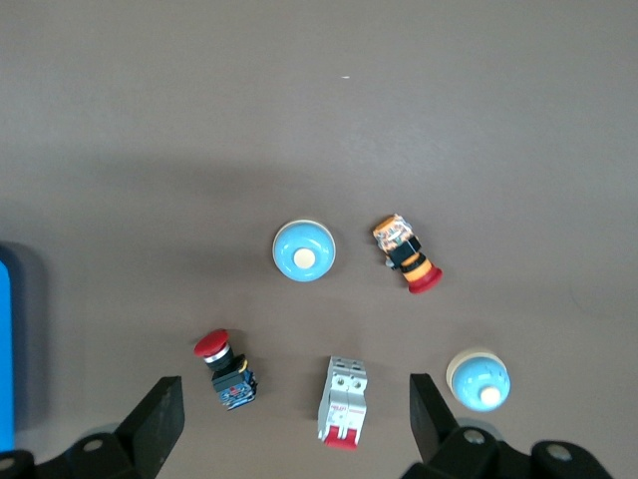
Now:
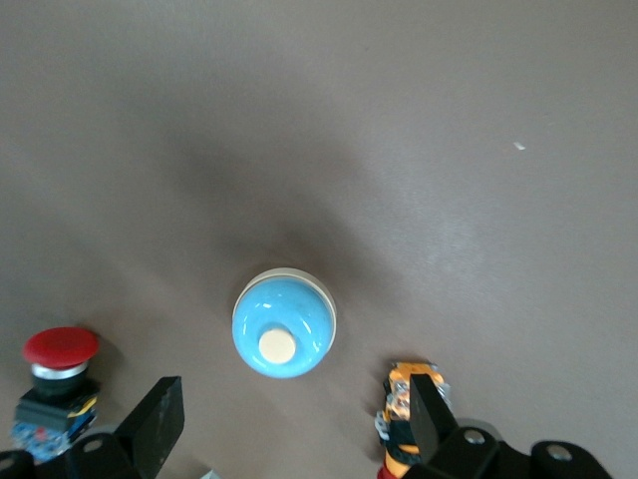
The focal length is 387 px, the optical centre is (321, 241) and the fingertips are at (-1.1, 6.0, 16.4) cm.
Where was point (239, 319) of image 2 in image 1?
[279, 262]
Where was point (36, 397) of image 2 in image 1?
[218, 374]
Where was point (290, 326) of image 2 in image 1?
[303, 245]
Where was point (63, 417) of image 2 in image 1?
[237, 374]
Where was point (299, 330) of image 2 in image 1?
[309, 244]
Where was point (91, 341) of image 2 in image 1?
[222, 334]
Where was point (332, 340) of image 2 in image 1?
[333, 241]
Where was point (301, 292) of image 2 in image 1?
[299, 227]
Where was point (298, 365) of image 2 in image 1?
[322, 263]
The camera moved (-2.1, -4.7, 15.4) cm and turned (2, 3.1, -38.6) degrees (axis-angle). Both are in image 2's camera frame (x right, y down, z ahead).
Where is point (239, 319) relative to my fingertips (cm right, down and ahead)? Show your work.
Same point in image 1: (279, 262)
Lens distortion: small
Corrected for the turn = (279, 262) rotated by (-2, -3.1, 38.6) degrees = (251, 237)
Shift in y = 237 − 319 = -82 px
Pixels from centre = 237 − 241 = -4 px
Depth = (focal length × move down − pixels from centre × move ahead) ÷ shift = (387 × (-4.7) − (-4) × 15.4) ÷ (-82) = (-1818.9 − (-61.6)) ÷ (-82) = -1757.3 ÷ (-82) = 21.4 cm
Right of the camera = (x − centre x) × depth ÷ focal length = (239 − 321) × 21.4 ÷ 387 = -4.5 cm
Down from the camera = (y − centre y) × depth ÷ focal length = (319 − 241) × 21.4 ÷ 387 = 4.3 cm
Offset = (right, down, depth) − fingertips = (-4.5, 4.3, 21.4) − (-1.1, 6.0, 16.4) = (-3.4, -1.7, 5.0) cm
Would the fingertips close on that exact spot? no
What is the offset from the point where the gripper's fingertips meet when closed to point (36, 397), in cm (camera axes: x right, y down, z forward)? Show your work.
Same point in image 1: (218, 374)
Lens distortion: small
Corrected for the turn = (218, 374) rotated by (-2, -3.1, 38.6) degrees = (128, 288)
Shift in y = 288 − 397 = -109 px
Pixels from centre = 288 − 241 = 47 px
Depth = (focal length × move down − pixels from centre × move ahead) ÷ shift = (387 × (-4.7) − 47 × 15.4) ÷ (-109) = (-1818.9 − 723.8) ÷ (-109) = -2542.7 ÷ (-109) = 23.3 cm
Right of the camera ≈ -17.4 cm
Down from the camera ≈ 9.5 cm
Offset = (right, down, depth) − fingertips = (-17.4, 9.5, 23.3) − (-1.1, 6.0, 16.4) = (-16.3, 3.5, 6.9) cm
Would the fingertips close on that exact spot? no
